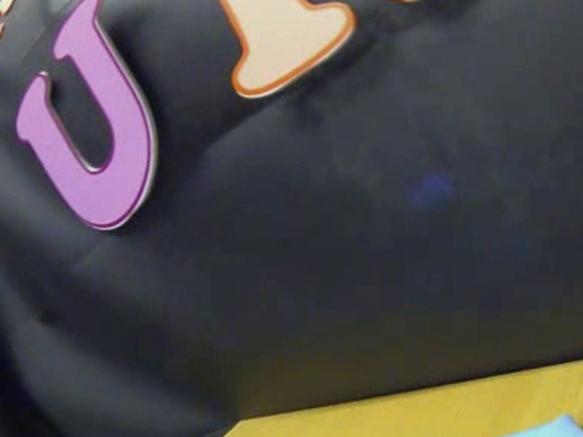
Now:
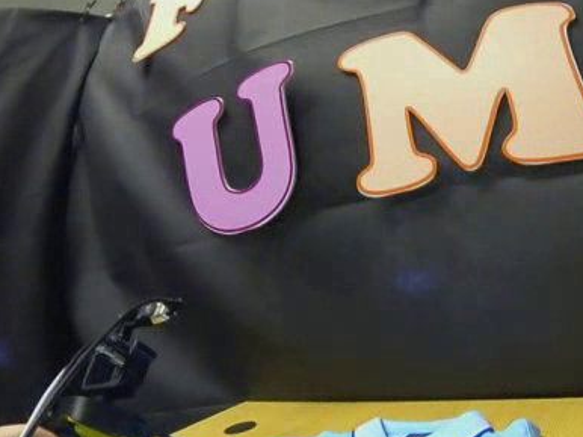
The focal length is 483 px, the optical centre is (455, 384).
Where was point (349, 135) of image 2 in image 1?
[205, 33]
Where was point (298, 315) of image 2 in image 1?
[242, 305]
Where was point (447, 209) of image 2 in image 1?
[398, 71]
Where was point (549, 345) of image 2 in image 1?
out of view
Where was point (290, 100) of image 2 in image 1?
[113, 31]
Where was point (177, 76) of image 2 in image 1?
[7, 75]
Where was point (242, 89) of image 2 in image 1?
[58, 48]
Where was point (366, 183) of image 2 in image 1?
[246, 80]
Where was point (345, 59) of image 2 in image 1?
out of view
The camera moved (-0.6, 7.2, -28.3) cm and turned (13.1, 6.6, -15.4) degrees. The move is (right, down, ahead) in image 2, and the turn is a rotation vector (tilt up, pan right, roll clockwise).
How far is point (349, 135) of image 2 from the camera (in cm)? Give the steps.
In image 1: (205, 33)
Lens distortion: too large to triangulate
Estimated depth ~ 60.8 cm
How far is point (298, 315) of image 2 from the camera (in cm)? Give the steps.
In image 1: (242, 305)
Lens distortion: too large to triangulate
Estimated depth ~ 73.7 cm
